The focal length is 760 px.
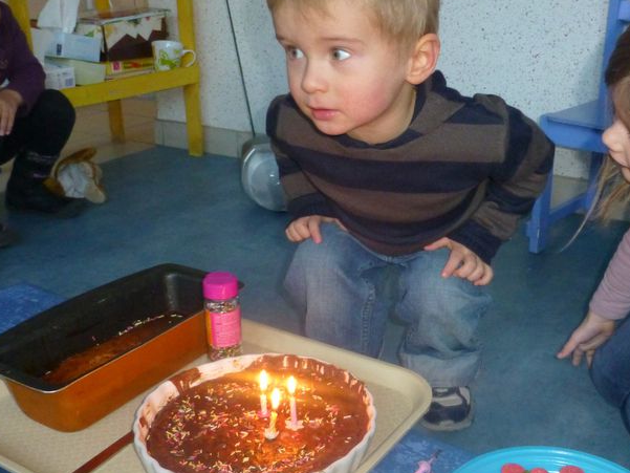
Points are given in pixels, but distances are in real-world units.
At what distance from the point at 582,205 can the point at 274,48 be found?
40.8 inches

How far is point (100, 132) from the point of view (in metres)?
2.90

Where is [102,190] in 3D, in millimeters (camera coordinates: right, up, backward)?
(-587, 129, -2170)

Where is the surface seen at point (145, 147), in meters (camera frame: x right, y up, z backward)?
(-0.59, 0.31, -2.72)

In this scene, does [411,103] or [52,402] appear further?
[411,103]

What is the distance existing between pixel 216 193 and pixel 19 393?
1.45 meters

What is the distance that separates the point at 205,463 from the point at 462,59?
153cm

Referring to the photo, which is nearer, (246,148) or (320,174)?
(320,174)

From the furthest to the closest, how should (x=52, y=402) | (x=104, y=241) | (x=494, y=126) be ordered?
(x=104, y=241) > (x=494, y=126) > (x=52, y=402)

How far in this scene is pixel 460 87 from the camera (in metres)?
2.02

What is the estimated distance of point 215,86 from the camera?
2563 millimetres

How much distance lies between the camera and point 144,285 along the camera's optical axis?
972 millimetres

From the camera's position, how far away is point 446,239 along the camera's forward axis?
1.16 metres

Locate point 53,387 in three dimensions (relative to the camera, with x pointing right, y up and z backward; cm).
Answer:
(-25, -14, -75)

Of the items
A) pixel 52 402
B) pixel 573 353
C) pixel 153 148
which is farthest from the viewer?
pixel 153 148

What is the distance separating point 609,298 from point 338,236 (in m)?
0.46

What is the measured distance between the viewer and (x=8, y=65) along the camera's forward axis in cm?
193

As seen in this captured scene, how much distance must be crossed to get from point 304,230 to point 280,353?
0.35m

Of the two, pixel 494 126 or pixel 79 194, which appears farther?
pixel 79 194

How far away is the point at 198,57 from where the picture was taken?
2.57m

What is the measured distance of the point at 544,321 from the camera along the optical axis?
1.47m

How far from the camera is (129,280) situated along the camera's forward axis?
3.17 ft

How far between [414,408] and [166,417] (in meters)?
0.25
